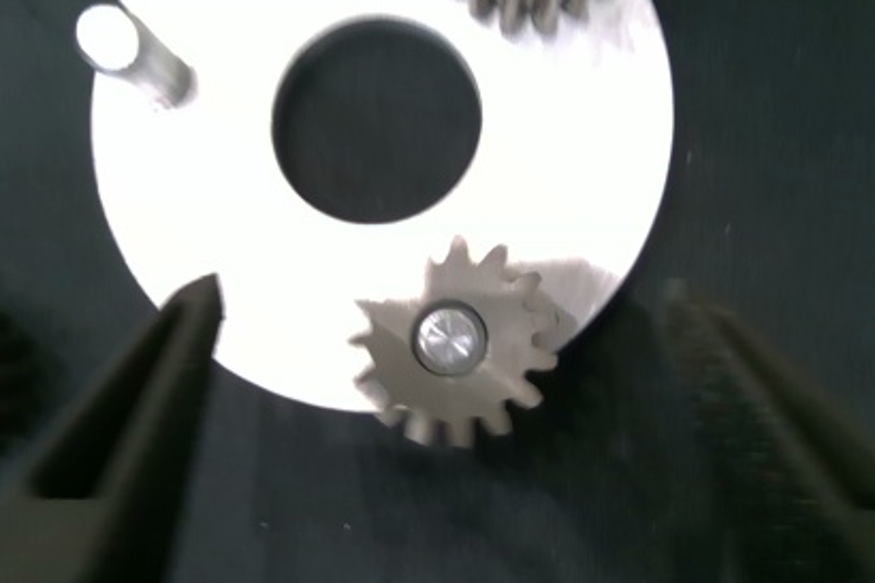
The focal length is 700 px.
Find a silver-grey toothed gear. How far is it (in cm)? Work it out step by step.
Position in the image: (451, 340)
Edge pixels: (377, 406), (535, 299)
Apparent size = sqrt((535 - 377)^2 + (406 - 299)^2) = 191 px
Real size ≈ 3.6 cm
Distance from the camera = focal length * real size / apparent size = 700 * 3.6 / 191 = 13.2 cm
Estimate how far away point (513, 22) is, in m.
0.154
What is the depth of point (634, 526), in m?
0.166
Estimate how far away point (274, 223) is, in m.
0.166
